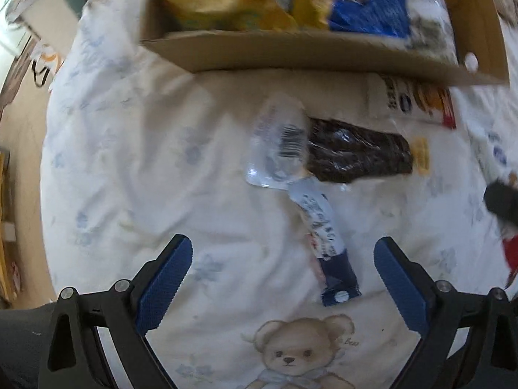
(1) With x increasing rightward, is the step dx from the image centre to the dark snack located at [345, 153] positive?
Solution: yes
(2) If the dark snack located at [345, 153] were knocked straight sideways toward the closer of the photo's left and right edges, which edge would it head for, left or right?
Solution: right
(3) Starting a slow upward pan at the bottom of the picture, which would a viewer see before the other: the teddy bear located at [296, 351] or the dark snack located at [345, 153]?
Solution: the teddy bear
